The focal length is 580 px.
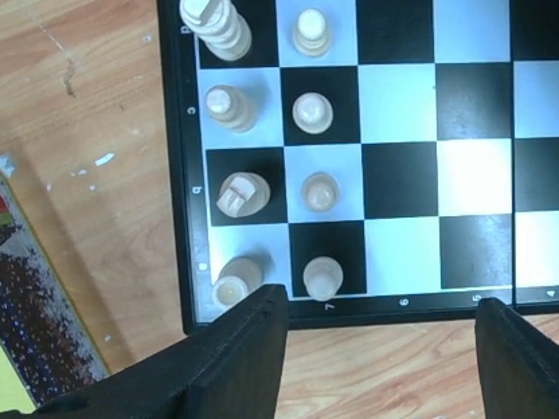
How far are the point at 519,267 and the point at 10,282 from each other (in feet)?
0.664

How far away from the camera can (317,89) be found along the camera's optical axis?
0.238m

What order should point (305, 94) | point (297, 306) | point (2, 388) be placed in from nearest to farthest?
point (305, 94) < point (297, 306) < point (2, 388)

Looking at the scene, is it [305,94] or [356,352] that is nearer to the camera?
[305,94]

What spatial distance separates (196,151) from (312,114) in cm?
5.3

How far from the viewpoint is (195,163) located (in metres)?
0.246

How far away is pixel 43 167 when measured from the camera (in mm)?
268

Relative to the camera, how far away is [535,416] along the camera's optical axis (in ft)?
0.270

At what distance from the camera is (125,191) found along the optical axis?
266 mm

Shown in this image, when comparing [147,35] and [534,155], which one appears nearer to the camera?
[534,155]

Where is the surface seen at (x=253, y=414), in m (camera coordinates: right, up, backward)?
(-0.005, -0.040, -0.114)

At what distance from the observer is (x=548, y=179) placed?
0.232 meters

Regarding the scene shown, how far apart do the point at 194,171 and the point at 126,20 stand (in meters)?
0.071

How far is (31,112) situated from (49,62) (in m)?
0.022

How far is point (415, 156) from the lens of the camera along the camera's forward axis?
237mm

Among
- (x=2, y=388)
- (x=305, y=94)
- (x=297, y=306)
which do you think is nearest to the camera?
(x=305, y=94)

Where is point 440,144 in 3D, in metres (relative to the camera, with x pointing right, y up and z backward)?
(0.067, 0.027, -0.235)

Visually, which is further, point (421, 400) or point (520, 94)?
point (421, 400)

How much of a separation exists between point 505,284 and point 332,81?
0.370ft

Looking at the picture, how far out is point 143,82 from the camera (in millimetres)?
262

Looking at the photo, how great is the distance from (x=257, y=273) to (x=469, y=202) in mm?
93

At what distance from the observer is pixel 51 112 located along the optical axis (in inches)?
10.47

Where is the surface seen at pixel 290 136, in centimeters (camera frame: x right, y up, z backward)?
(0.6, 3.0, -24.1)
